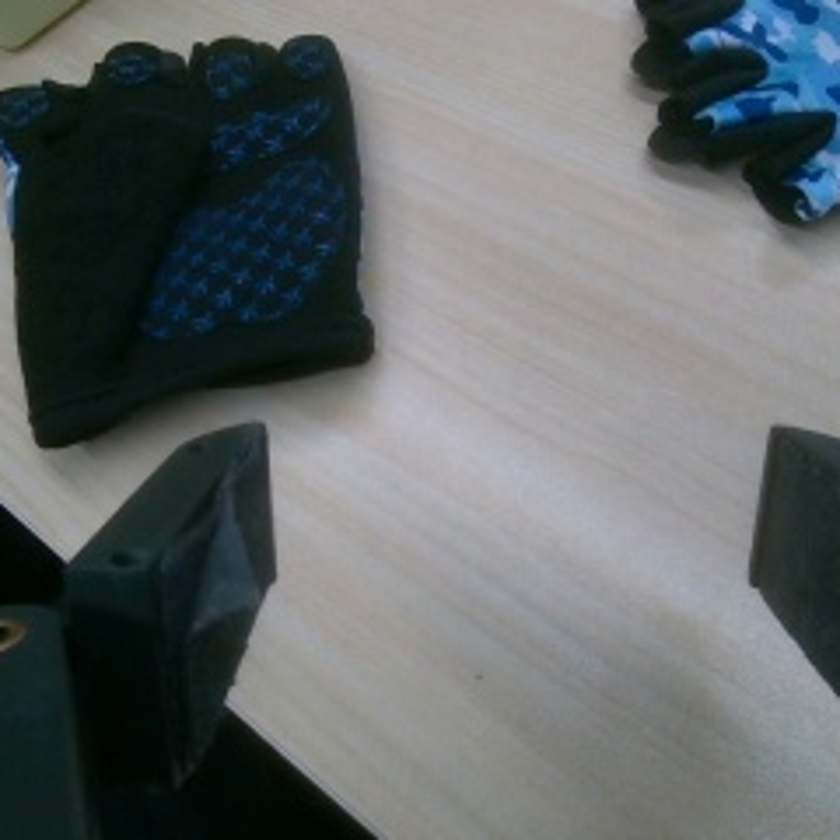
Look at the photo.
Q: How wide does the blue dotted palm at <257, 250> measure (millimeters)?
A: 46 mm or so.
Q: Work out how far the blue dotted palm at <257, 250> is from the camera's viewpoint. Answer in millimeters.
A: About 166 mm.
